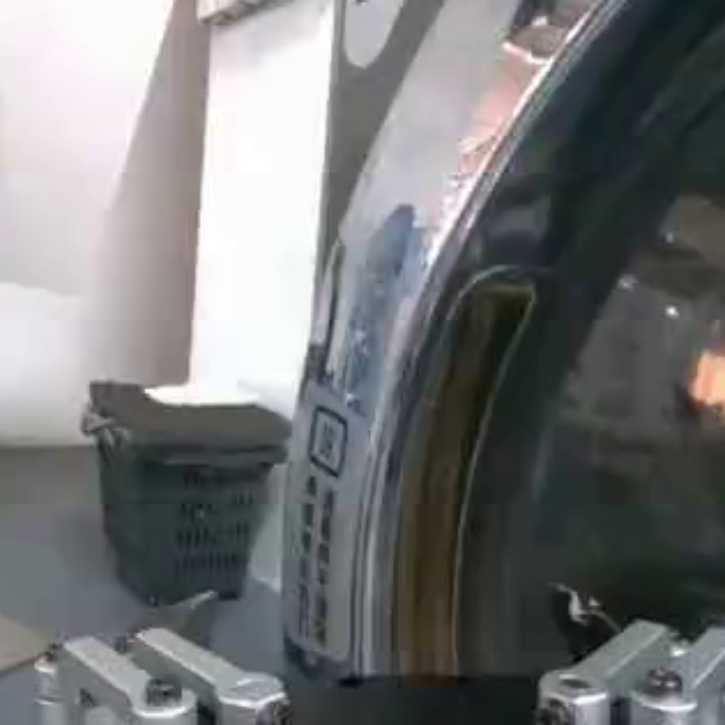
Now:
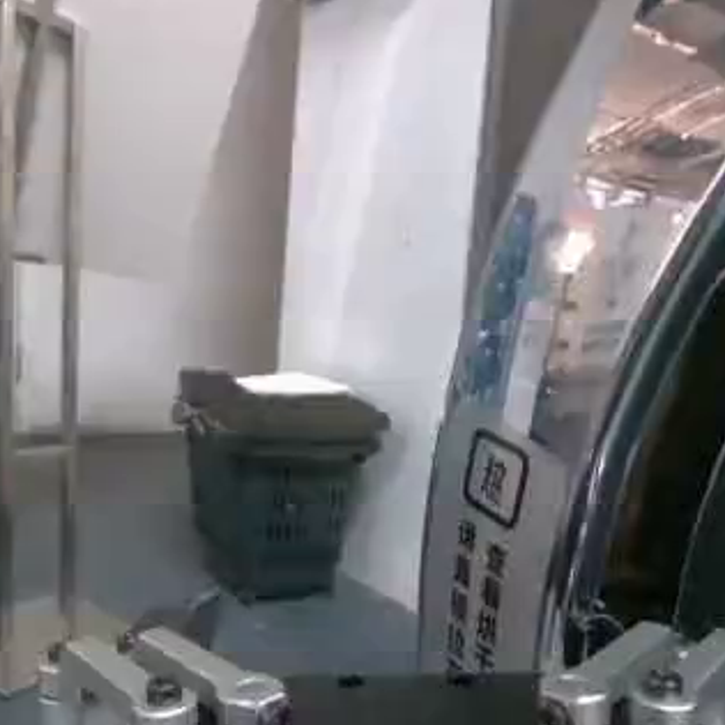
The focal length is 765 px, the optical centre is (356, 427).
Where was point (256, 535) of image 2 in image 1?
[166, 541]
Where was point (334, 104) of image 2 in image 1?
[243, 122]
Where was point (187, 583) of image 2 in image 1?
[99, 590]
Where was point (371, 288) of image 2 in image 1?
[280, 301]
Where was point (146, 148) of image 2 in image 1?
[53, 160]
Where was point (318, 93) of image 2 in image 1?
[228, 111]
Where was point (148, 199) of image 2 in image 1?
[55, 210]
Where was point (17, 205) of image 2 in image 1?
out of view
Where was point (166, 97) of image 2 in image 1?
[74, 111]
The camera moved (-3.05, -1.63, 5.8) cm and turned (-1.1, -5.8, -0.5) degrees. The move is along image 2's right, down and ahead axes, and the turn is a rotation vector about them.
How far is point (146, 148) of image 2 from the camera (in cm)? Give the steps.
Match in image 1: (53, 160)
Lens distortion: small
With the camera's turn undone = (53, 160) rotated by (1.1, 5.8, 0.5) degrees = (140, 151)
Parallax in x = 140 − 146 = -6 px, too small to triangulate
Depth by eye ≈ 136.0 cm
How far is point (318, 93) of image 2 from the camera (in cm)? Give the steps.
Match in image 1: (228, 111)
Lens distortion: small
With the camera's turn undone = (228, 111) rotated by (1.1, 5.8, 0.5) degrees = (309, 97)
Parallax in x = 309 − 318 = -9 px, too small to triangulate
Depth by eye ≈ 186.2 cm
